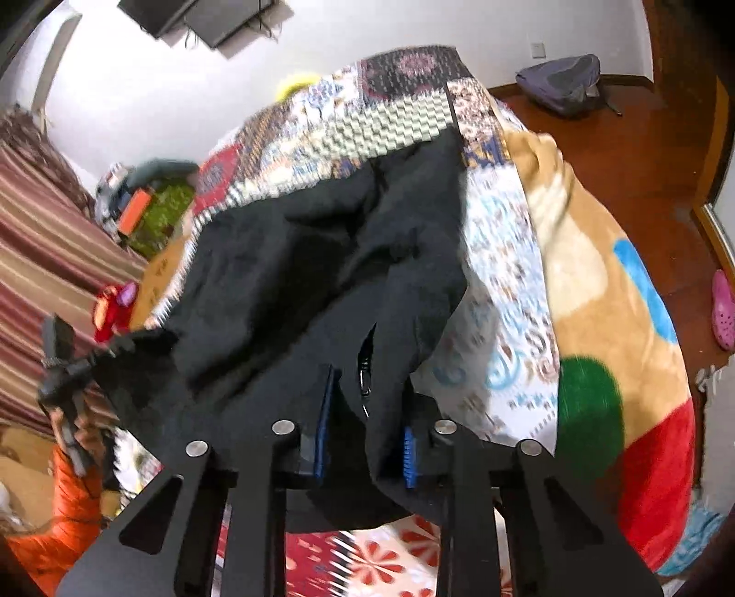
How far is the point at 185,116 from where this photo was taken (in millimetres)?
1141

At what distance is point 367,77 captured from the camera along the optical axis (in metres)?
0.495

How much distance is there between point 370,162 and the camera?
1.006ft

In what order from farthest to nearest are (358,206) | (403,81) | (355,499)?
(403,81)
(358,206)
(355,499)

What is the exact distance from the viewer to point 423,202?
21.5 centimetres

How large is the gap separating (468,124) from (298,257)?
381 millimetres

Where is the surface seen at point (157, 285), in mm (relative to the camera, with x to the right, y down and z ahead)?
(-737, -69, 848)

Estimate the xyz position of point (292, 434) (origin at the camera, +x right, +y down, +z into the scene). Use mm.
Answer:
(-19, 38, 74)

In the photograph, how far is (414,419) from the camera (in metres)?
0.084

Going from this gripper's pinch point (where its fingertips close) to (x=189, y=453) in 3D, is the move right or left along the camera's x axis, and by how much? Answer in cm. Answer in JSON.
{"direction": "left", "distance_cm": 4.8}

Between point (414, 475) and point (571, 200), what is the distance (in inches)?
10.38

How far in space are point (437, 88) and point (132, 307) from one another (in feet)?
4.797

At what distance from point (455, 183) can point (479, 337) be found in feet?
0.477

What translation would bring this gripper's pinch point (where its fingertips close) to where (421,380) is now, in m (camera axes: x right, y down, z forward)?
(0.034, 0.005, 0.022)

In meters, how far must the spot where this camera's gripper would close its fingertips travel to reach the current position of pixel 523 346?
0.091

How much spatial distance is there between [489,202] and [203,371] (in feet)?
0.840

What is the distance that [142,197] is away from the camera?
1.202 meters

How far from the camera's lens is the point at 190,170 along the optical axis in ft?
4.783

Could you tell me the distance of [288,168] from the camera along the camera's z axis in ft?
1.401

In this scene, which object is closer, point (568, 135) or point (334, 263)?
point (334, 263)

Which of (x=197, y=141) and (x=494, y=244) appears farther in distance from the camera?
(x=197, y=141)

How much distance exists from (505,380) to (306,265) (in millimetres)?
138

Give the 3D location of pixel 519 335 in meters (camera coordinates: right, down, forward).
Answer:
(0.090, 0.017, 0.141)

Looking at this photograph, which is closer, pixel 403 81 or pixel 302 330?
pixel 302 330

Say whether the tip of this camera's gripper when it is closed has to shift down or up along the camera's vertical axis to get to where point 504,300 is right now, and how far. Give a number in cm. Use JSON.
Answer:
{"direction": "up", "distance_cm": 3.9}

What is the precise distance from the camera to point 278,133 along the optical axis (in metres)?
0.574

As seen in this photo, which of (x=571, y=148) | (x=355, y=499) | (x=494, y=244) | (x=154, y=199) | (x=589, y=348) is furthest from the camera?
(x=154, y=199)
